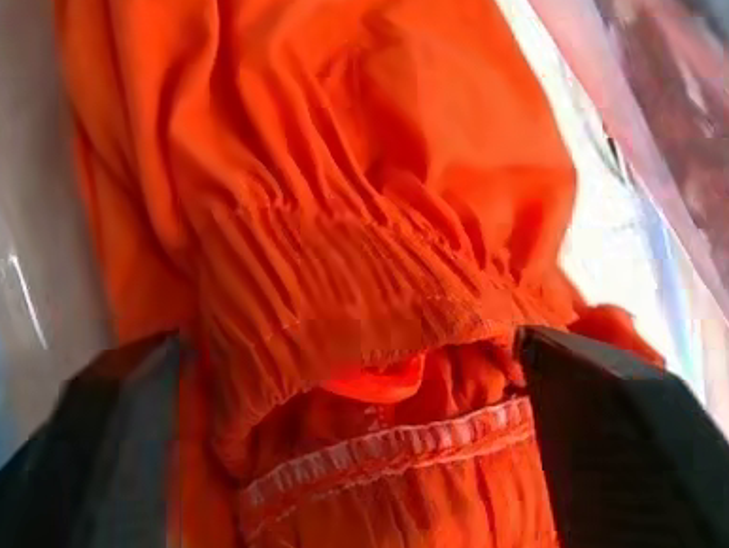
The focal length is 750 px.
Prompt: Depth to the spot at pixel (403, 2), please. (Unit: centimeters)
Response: 14.7 centimeters

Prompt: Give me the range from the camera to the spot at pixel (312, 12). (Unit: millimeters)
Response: 126 millimeters

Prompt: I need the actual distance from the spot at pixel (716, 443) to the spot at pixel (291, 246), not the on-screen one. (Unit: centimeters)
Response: 5.9 centimeters

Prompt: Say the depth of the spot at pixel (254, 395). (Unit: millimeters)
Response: 100 millimeters

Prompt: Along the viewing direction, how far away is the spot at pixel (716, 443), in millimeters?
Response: 73 millimeters

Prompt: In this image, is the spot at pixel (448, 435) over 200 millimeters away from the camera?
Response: No

